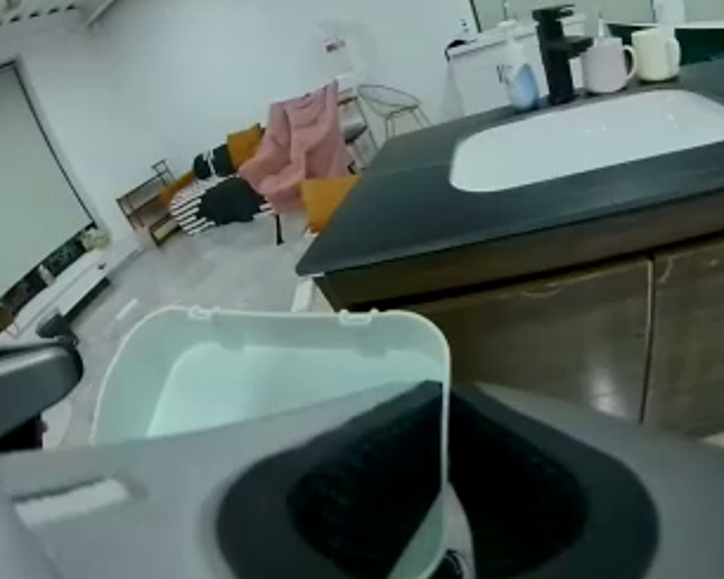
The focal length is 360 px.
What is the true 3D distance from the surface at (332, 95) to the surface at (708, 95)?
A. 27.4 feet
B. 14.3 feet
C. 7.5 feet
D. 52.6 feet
C
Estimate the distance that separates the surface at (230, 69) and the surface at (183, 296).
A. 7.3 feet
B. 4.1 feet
A
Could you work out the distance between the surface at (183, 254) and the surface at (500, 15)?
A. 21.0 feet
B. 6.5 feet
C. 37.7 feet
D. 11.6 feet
D
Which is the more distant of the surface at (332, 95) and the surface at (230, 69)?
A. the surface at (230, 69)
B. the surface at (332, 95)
A
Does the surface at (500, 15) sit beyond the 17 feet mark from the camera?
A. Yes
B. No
B
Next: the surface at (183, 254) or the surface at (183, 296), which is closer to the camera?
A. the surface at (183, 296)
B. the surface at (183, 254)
A
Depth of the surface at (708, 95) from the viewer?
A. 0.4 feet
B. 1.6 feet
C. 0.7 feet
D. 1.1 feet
D
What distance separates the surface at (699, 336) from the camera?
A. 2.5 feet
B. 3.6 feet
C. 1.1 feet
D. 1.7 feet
C
